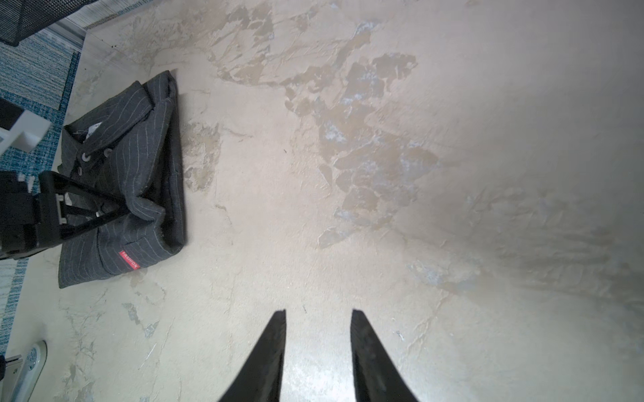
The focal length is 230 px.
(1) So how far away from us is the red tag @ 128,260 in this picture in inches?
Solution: 10.5 inches
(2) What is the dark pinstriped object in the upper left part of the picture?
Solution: It appears to be a folded piece of fabric or a garment.
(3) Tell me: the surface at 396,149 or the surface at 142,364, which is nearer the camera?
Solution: the surface at 396,149
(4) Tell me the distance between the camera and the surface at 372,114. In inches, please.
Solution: 7.9 inches
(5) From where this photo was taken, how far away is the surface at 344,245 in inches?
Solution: 7.6 inches
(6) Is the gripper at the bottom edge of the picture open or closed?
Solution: Open.
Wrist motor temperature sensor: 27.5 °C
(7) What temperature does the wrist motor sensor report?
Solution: The wrist motor sensor reports a temperature of 27.5 °C.
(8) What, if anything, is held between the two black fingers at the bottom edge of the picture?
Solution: Nothing.
